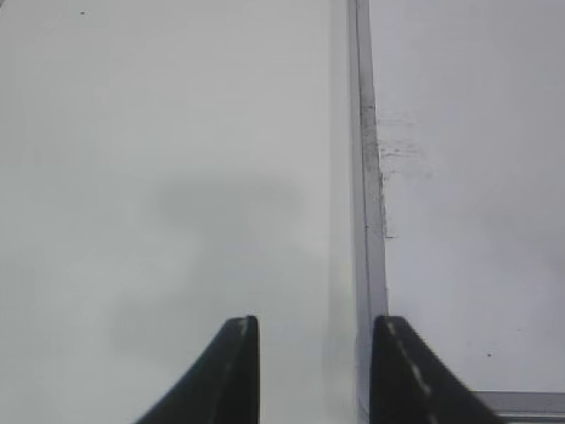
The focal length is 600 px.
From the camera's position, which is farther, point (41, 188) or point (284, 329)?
point (41, 188)

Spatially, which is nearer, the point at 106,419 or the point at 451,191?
the point at 106,419

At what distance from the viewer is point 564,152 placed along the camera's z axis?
407 millimetres

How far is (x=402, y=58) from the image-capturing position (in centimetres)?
47.9

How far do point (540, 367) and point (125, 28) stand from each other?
0.432 meters

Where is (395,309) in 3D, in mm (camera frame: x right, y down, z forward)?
(66, 56, 345)

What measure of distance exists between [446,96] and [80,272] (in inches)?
11.37

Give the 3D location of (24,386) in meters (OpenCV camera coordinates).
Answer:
(-0.141, 0.096, 0.338)

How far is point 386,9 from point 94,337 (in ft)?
1.189

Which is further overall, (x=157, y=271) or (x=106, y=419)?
(x=157, y=271)

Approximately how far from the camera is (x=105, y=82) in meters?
0.495

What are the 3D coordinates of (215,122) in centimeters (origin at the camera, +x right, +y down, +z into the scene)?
(-5.1, -6.9, 45.9)

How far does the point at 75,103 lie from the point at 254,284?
8.90 inches

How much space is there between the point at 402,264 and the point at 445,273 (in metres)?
0.026

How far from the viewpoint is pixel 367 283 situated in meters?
0.359

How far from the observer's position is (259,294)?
14.30 inches

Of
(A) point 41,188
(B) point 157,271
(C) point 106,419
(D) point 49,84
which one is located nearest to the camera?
(C) point 106,419

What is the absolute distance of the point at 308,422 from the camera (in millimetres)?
314

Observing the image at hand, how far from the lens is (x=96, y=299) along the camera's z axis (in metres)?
0.369

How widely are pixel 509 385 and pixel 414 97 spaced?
8.90 inches

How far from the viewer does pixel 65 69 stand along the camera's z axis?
0.508 metres

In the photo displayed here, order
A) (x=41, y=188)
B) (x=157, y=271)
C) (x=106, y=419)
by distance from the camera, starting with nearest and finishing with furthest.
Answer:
1. (x=106, y=419)
2. (x=157, y=271)
3. (x=41, y=188)

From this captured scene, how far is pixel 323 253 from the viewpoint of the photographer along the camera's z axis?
37.8 cm
